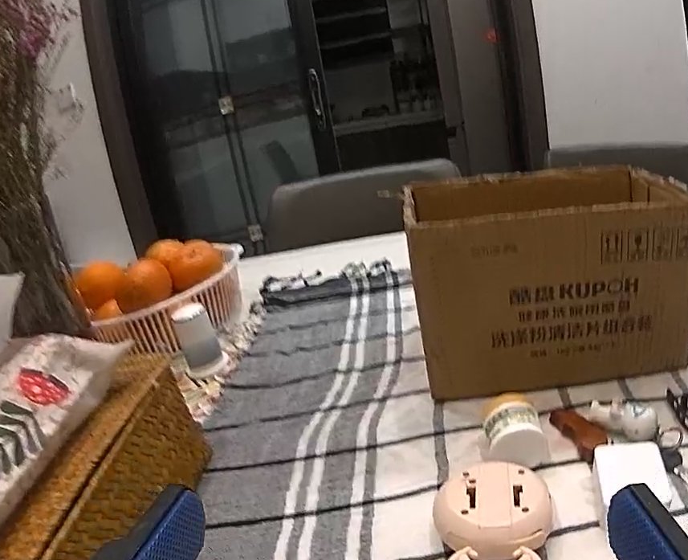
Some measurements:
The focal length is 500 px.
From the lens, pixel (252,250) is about 6.3 feet away.
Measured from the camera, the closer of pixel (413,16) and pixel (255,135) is pixel (255,135).
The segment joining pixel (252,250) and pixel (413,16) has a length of 6.3 feet.
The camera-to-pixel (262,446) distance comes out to 1.3 feet.
